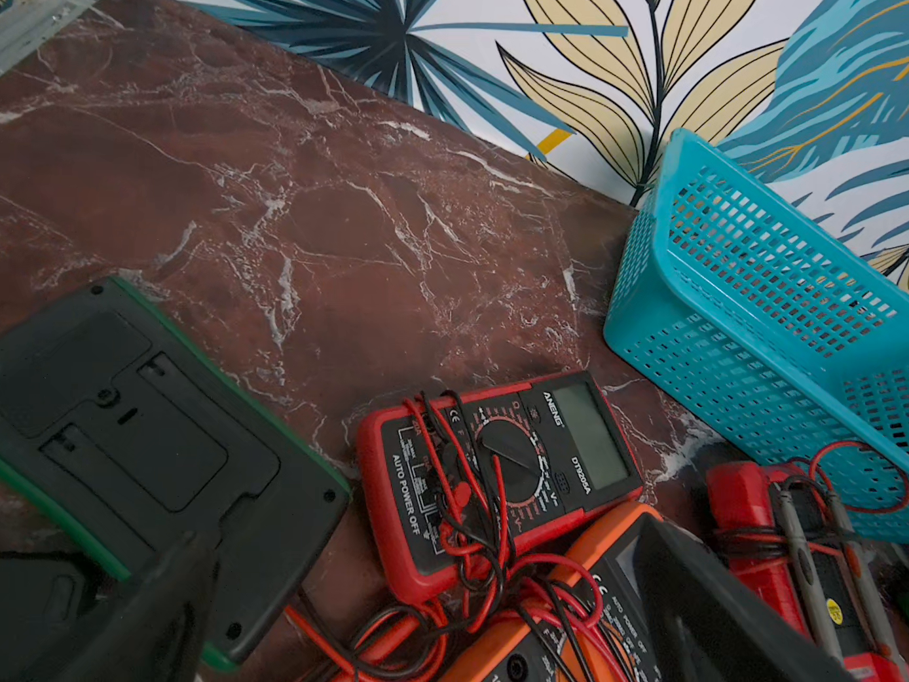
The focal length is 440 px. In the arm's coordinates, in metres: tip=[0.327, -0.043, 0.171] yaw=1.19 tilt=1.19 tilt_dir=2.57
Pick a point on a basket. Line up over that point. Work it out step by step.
Basket: pixel (748, 369)
Going straight down, the gripper lands at: (288, 609)
Error right in the picture ≈ 0.285 m
Error up in the picture ≈ 0.138 m
Picture right, in the arm's axes = (cos(yaw), sin(yaw)) = (cos(1.19), sin(1.19)) = (0.372, 0.928)
Picture up, in the arm's axes = (-sin(yaw), cos(yaw)) = (-0.928, 0.372)
Move = error right * picture right + error up * picture up = 0.285 * (0.372, 0.928) + 0.138 * (-0.928, 0.372) = (-0.022, 0.316) m
Goal = tip + move = (0.327, -0.043) + (-0.022, 0.316) = (0.305, 0.273) m
Distance to move = sqrt((-0.022)^2 + 0.316^2) = 0.317 m
Already lined up (within 0.02 m)? 0.317 >= 0.02, so no
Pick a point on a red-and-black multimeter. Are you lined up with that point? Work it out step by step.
Red-and-black multimeter: pixel (543, 423)
Going straight down, the gripper lands at: (288, 609)
Error right in the picture ≈ 0.138 m
Error up in the picture ≈ 0.095 m
Picture right, in the arm's axes = (cos(yaw), sin(yaw)) = (cos(1.19), sin(1.19)) = (0.372, 0.928)
Picture up, in the arm's axes = (-sin(yaw), cos(yaw)) = (-0.928, 0.372)
Move = error right * picture right + error up * picture up = 0.138 * (0.372, 0.928) + 0.095 * (-0.928, 0.372) = (-0.037, 0.163) m
Goal = tip + move = (0.327, -0.043) + (-0.037, 0.163) = (0.290, 0.120) m
Distance to move = sqrt((-0.037)^2 + 0.163^2) = 0.167 m
Lined up (within 0.02 m)? 0.167 >= 0.02, so no
